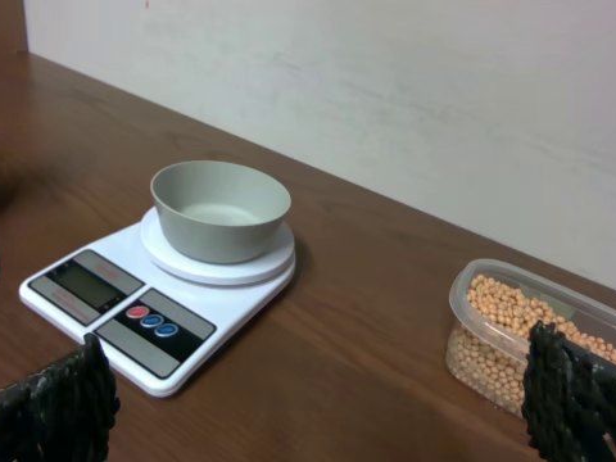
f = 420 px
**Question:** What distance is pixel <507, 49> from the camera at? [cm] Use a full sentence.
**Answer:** Pixel <507, 49> is at a depth of 51.6 centimetres.

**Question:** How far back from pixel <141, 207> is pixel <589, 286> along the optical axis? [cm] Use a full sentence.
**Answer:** With pixel <141, 207> set to zero depth, pixel <589, 286> sits at 8.2 centimetres.

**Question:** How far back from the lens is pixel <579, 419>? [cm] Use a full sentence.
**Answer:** The range from the camera to pixel <579, 419> is 7.0 centimetres.

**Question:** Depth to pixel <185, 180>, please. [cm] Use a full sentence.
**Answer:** Pixel <185, 180> lies at roughly 39.3 centimetres from the camera.

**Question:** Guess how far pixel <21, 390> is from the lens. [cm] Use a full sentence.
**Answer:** In this image, the depth of pixel <21, 390> is roughly 7.4 centimetres.

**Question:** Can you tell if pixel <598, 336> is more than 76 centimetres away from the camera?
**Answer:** Nope.

